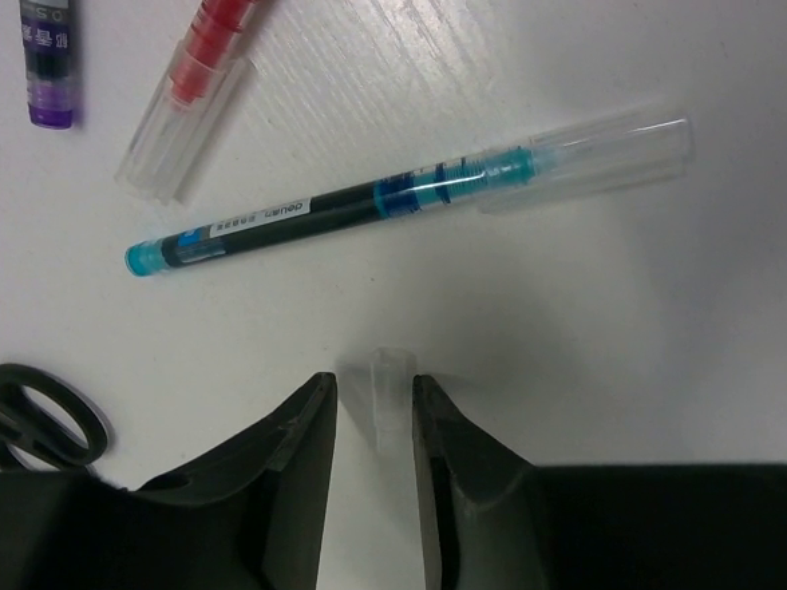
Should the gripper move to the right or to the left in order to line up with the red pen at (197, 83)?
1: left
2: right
1: left
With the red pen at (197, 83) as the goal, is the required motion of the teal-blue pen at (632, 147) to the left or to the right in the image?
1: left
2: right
1: left
